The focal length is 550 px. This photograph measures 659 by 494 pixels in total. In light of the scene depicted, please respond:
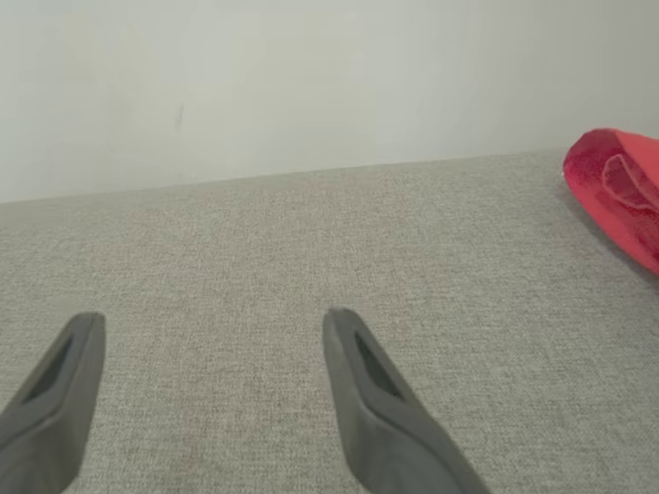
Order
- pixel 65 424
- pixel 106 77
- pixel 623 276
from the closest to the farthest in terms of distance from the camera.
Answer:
pixel 65 424 < pixel 623 276 < pixel 106 77

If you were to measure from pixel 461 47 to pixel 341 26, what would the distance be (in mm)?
99

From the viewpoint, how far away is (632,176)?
24.7 cm

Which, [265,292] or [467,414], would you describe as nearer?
[467,414]

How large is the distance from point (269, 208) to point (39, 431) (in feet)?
0.80

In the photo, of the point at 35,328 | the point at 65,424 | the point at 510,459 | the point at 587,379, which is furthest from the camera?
the point at 35,328

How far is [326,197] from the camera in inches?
12.59

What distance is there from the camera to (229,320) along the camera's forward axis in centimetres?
21.7

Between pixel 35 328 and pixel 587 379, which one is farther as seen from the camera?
pixel 35 328

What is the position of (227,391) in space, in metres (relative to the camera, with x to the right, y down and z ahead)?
(-0.034, 0.049, 0.182)

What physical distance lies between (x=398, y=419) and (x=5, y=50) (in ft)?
1.71

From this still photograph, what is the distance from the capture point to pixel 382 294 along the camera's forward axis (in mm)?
229

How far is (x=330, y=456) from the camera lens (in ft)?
0.53

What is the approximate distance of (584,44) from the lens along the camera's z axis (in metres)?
0.49

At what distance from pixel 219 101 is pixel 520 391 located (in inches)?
15.55

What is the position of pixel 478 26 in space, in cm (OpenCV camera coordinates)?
(11.4, -17.4, 48.3)

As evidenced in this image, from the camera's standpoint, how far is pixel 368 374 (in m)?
0.09

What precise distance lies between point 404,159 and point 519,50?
120mm

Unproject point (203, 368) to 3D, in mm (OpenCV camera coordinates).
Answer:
(-45, 43, 192)

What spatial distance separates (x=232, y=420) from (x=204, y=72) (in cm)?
38.4

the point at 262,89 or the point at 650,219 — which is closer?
the point at 650,219

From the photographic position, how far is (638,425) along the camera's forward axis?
0.563 ft

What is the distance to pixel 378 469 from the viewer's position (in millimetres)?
83
